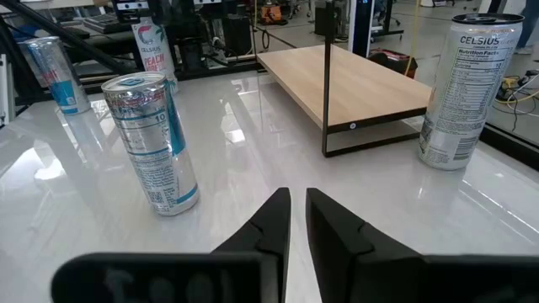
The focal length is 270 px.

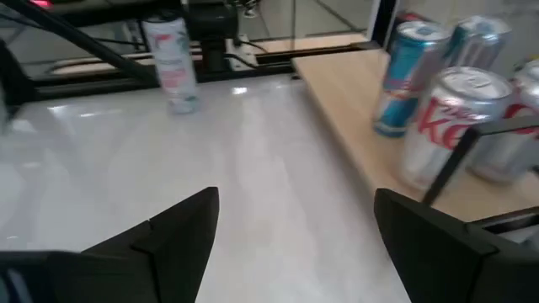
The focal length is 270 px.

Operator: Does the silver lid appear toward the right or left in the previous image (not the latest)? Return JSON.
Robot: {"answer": "left"}
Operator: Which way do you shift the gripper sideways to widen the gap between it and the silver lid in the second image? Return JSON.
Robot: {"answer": "left"}
